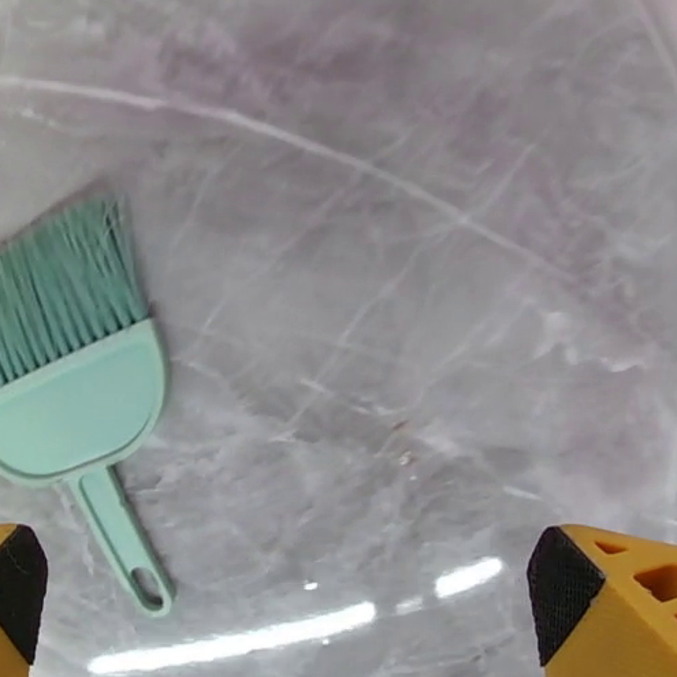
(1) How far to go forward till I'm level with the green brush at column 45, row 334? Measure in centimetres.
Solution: The green brush is 15.8 centimeters ahead.
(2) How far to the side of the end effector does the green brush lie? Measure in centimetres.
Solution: It comes to 11.4 centimeters to the left.
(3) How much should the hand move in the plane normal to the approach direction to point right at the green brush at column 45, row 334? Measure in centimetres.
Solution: Shift 11.4 centimeters to the left and 5.5 centimeters down.
